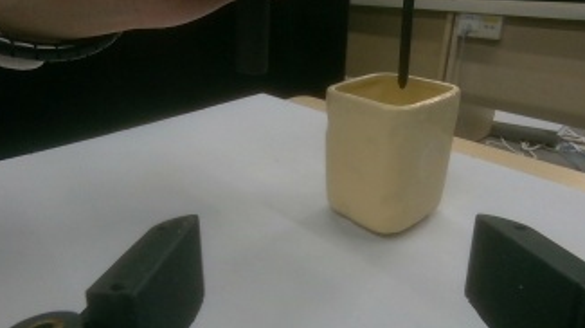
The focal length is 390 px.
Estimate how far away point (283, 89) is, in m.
1.213
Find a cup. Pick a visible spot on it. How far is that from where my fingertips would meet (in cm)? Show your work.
Where the fingertips would meet: at (330, 235), depth ≈ 11.2 cm
Cup: at (391, 123), depth ≈ 27.1 cm
Forward = object depth - fingertip depth = 27.1 - 11.2 = 15.9 cm
Right of the fingertips ≈ 5.5 cm
Down from the fingertips ≈ -6.8 cm
Distance = √(forward² + right² + down²) = √(15.9² + 5.5² + (-6.8)²) = 18.1 cm
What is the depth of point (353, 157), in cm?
30.7
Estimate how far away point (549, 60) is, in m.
1.338
